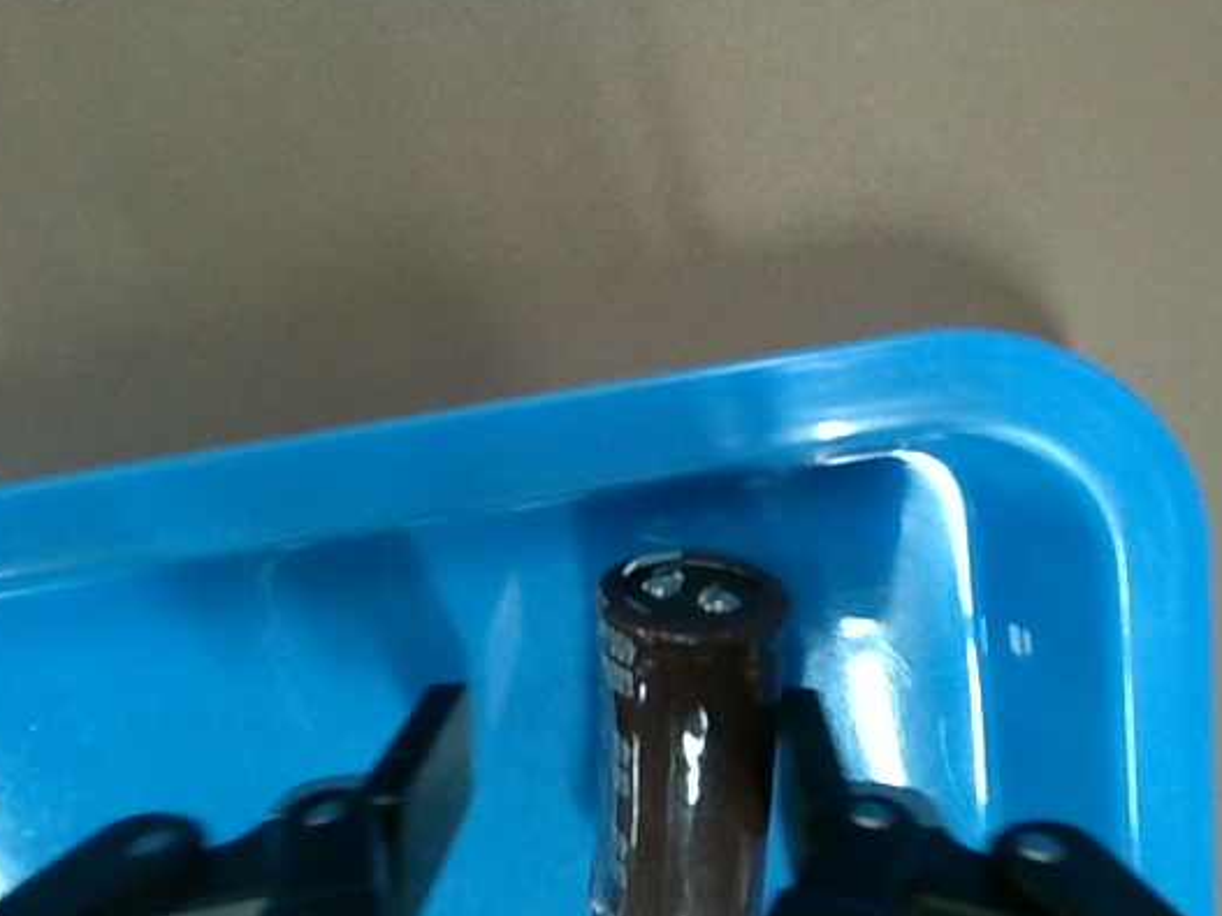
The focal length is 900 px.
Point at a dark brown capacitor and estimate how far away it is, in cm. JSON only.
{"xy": [687, 622], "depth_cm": 12.8}
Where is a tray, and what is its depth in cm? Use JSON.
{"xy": [198, 634], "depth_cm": 15.7}
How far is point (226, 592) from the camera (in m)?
0.15
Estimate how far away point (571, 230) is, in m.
0.14
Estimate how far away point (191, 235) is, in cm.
14.2
